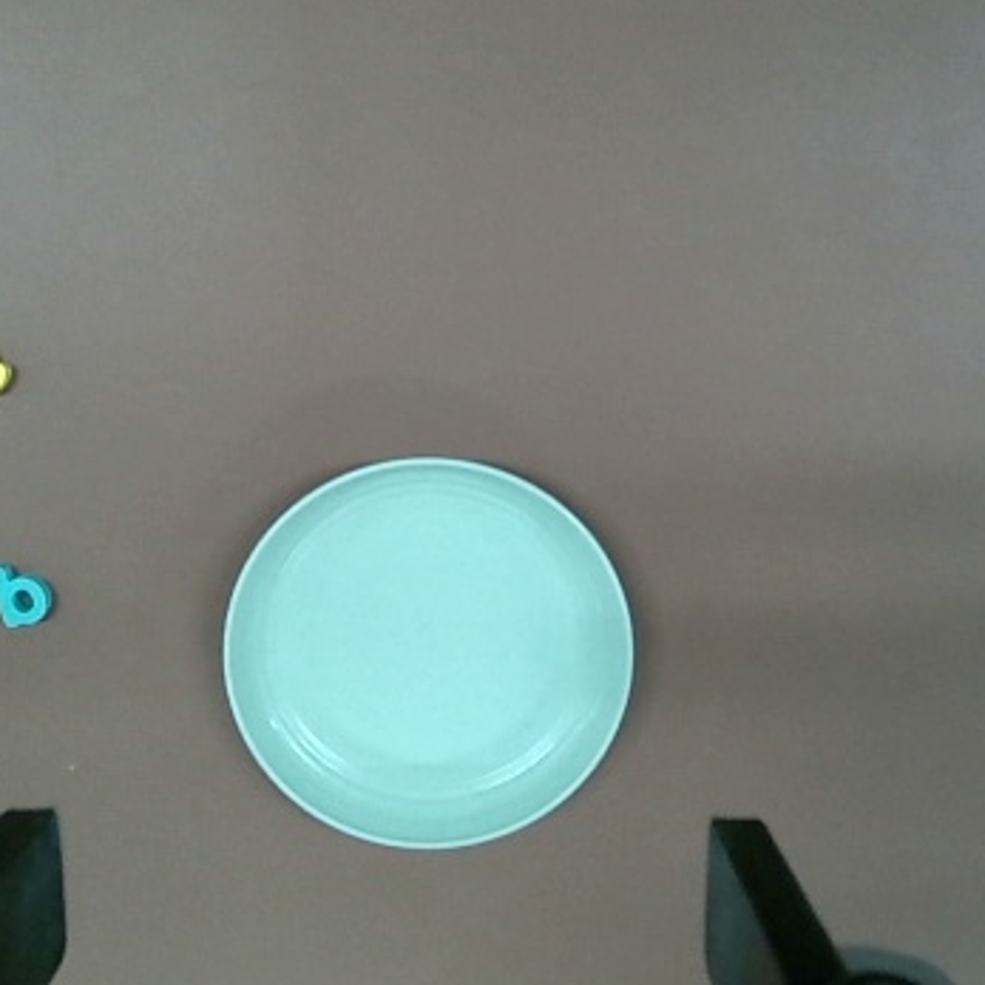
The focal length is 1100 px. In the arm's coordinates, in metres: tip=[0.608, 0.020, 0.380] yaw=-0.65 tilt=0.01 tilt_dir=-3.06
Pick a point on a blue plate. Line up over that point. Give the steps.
Blue plate: pixel (432, 648)
Spot straight below the gripper: (441, 473)
Error right in the picture ≈ -0.006 m
Error up in the picture ≈ -0.090 m
Picture right, in the arm's axes = (cos(yaw), sin(yaw)) = (cos(-0.65), sin(-0.65)) = (0.796, -0.605)
Picture up, in the arm's axes = (-sin(yaw), cos(yaw)) = (0.605, 0.796)
Move = error right * picture right + error up * picture up = -0.006 * (0.796, -0.605) + (-0.090) * (0.605, 0.796) = (-0.059, -0.068) m
Goal = tip + move = (0.608, 0.020) + (-0.059, -0.068) = (0.549, -0.048) m
Length of the move = sqrt((-0.059)^2 + (-0.068)^2) = 0.090 m
Already lined up (within 0.02 m)? 0.090 >= 0.02, so no
